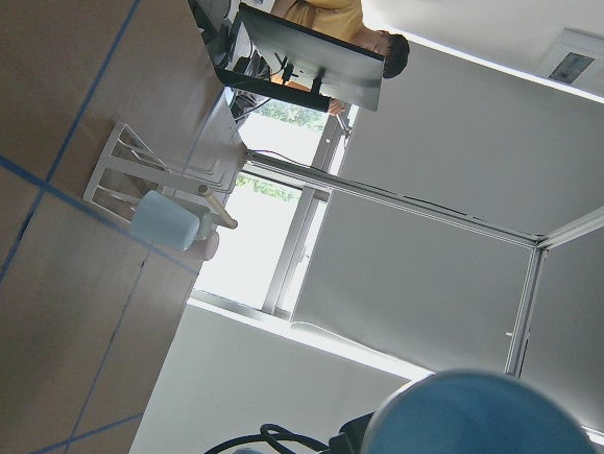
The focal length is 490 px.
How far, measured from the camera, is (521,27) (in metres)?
2.343

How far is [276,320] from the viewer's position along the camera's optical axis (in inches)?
101.69

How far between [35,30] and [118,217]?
1.159 feet

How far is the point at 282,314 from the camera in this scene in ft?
8.962

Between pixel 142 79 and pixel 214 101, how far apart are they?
0.333m

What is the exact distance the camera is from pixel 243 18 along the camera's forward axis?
102.8cm

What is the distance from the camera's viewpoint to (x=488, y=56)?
2.664 meters

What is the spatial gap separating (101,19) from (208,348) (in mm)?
2081

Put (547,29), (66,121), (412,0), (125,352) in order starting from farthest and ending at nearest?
1. (412,0)
2. (547,29)
3. (125,352)
4. (66,121)

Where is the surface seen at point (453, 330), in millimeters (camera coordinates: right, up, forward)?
(782, -534, 2493)

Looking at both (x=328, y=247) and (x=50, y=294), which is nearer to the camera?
(x=50, y=294)

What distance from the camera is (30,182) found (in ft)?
1.997

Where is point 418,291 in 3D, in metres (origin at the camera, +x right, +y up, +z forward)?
(0.614, -0.340, 2.537)

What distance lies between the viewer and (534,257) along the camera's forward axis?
1360mm

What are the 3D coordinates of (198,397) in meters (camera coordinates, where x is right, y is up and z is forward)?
(-0.521, -0.859, 2.468)

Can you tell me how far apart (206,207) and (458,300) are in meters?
2.003

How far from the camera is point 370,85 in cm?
114.7

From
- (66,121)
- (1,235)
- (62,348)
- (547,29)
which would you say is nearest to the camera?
(1,235)

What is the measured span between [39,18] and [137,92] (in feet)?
0.805

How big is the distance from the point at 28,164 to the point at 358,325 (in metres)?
2.121

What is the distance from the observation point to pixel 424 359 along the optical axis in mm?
2478

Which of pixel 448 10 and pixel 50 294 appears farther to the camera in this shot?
pixel 448 10

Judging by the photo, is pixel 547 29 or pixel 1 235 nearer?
pixel 1 235
